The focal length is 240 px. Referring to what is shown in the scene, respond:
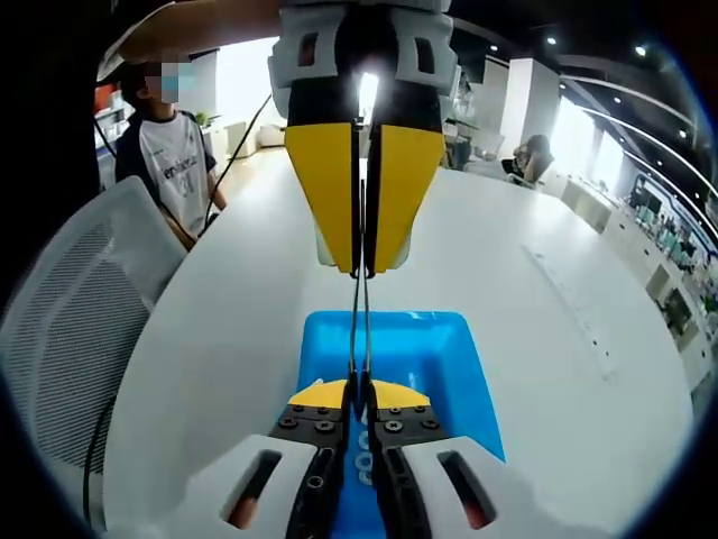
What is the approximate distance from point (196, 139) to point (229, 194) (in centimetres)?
166.8

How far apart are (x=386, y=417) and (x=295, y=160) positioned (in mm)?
90

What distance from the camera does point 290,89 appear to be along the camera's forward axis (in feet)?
0.203

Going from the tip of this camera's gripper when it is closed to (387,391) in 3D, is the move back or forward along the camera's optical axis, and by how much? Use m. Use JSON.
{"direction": "back", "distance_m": 0.033}

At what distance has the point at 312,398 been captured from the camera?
8.5 centimetres

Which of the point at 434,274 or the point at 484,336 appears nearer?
the point at 484,336

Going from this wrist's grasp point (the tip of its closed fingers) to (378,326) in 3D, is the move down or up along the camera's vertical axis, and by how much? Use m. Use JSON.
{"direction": "up", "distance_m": 0.023}

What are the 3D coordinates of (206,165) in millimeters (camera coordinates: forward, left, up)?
(695, 596, 416)

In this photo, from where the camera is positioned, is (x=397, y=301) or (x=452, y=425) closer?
(x=452, y=425)

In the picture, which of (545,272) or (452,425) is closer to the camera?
(452,425)

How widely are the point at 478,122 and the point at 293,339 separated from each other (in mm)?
3980

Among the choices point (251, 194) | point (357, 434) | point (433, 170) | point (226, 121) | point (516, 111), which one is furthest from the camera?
point (226, 121)

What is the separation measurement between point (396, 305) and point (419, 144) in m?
0.200

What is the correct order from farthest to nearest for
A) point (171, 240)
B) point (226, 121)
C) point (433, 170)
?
point (226, 121)
point (171, 240)
point (433, 170)

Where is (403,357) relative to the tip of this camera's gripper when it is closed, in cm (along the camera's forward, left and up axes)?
(6.9, -3.1, -1.1)

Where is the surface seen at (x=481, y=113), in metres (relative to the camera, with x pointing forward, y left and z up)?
(2.703, -1.842, 2.476)

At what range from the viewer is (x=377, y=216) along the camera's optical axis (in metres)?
0.068

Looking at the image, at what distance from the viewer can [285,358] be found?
19.0 centimetres

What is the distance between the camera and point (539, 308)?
0.256 meters

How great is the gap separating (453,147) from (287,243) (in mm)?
2182

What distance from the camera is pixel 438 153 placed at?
63 millimetres

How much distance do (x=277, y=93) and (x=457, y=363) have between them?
19.8 centimetres

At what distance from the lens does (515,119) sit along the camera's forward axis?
2.465 m

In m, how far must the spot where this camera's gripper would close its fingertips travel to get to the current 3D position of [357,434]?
0.057

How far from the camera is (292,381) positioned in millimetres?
175

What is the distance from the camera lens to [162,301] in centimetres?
21.4

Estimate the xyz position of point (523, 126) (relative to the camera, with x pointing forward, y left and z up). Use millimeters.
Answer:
(2382, -2373, 2183)
